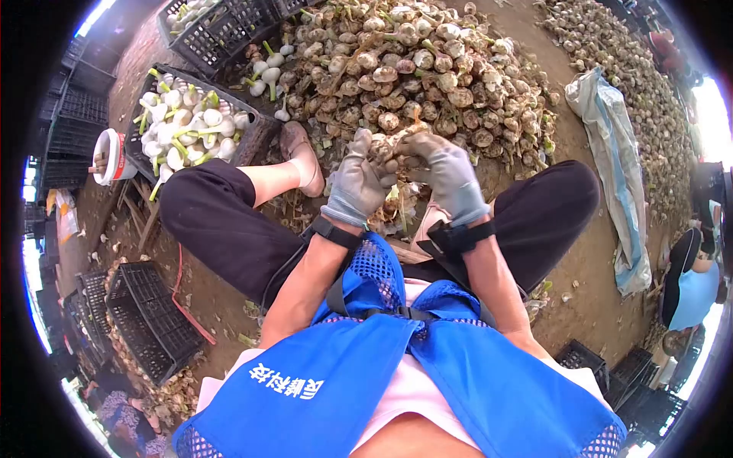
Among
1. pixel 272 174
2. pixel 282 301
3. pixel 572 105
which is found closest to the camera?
pixel 282 301

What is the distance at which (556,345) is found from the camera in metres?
0.66

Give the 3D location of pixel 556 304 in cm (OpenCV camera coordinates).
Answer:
(64.0, 29.1, 66.0)

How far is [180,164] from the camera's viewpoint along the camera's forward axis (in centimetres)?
41.1

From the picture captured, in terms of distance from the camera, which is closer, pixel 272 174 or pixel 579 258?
pixel 272 174

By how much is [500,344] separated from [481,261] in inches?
5.17

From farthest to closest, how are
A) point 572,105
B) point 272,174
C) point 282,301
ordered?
point 572,105, point 272,174, point 282,301

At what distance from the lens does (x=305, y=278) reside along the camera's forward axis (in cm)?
30.2

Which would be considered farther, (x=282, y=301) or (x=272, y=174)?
(x=272, y=174)

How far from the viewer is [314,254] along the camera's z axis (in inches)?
12.02

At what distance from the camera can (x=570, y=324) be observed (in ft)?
2.17

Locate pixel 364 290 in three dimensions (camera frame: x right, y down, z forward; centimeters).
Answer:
(-2.3, 8.4, 30.1)

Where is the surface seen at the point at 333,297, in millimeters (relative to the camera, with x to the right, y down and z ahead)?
(-63, 92, 288)

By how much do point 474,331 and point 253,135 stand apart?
1.890ft

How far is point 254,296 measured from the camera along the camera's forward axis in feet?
1.05

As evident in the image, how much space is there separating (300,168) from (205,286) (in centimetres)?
57.8

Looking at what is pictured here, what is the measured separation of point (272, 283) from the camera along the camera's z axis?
12.78 inches

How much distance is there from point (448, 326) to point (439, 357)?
5.0 cm

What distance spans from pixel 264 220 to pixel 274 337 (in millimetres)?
170

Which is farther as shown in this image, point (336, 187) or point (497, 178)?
point (497, 178)

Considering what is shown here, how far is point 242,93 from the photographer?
1.923 ft

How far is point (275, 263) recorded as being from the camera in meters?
0.32

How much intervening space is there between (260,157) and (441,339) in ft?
2.25
